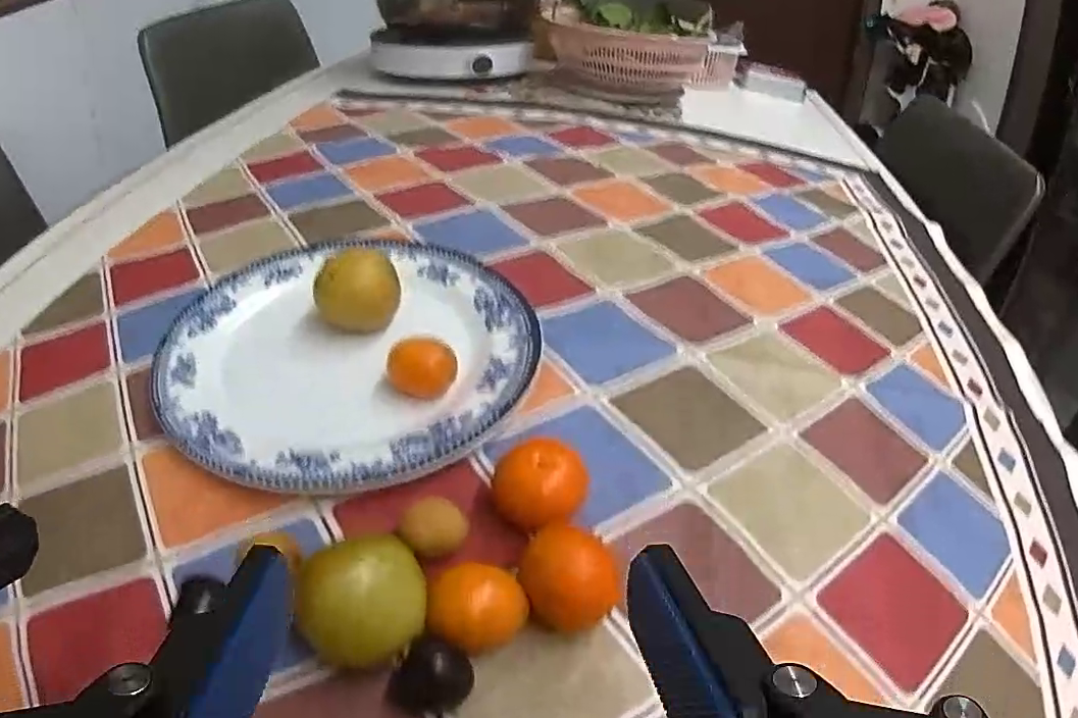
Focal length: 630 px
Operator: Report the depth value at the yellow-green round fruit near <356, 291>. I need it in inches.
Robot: Roughly 13.3 in.
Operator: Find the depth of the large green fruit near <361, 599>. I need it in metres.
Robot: Roughly 0.194 m.
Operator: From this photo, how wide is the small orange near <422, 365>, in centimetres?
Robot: Roughly 3.7 cm.
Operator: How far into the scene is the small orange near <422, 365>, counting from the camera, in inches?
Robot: Roughly 12.3 in.
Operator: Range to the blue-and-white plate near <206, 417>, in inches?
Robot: Roughly 11.9 in.
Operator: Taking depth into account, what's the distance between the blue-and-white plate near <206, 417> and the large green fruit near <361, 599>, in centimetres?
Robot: Roughly 15.6 cm.
